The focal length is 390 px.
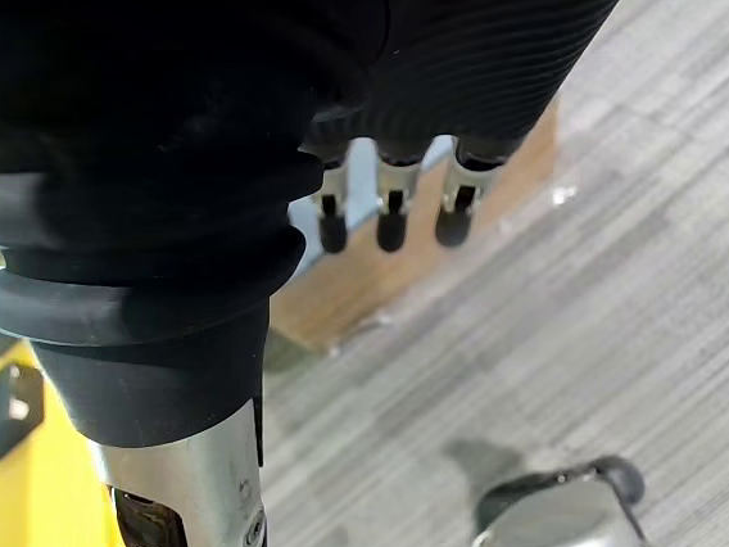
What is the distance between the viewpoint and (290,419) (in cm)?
62.8

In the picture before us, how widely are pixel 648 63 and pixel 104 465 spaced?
88.2 centimetres

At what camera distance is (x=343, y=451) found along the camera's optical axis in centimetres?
58.3

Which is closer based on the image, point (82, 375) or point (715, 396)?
point (82, 375)

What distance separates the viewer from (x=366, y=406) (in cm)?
60.1

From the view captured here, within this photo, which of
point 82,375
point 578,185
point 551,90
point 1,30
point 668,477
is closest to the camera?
point 1,30

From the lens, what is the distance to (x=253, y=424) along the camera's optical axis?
0.082m

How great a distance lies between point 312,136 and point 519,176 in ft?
2.072

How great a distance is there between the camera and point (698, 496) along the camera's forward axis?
44.4cm

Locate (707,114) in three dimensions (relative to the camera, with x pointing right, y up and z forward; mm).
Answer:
(508, 234, 614)

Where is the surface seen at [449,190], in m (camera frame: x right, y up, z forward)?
(0.033, 0.033, 0.158)

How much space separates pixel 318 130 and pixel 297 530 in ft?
2.055

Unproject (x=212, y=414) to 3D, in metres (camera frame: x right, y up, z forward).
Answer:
(-0.028, -0.026, 0.069)

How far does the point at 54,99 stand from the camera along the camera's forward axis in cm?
4.3

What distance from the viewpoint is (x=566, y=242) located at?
0.610 m

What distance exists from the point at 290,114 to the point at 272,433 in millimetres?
653

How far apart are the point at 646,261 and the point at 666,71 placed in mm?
338

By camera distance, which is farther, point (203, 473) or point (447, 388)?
point (447, 388)

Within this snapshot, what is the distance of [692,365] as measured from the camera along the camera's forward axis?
0.498m

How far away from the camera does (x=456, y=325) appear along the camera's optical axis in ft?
2.008

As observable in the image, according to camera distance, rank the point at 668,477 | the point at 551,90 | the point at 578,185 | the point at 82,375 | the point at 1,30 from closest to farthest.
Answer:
the point at 1,30 → the point at 82,375 → the point at 551,90 → the point at 668,477 → the point at 578,185

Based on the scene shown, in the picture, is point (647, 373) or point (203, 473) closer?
point (203, 473)

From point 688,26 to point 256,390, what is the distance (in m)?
0.923
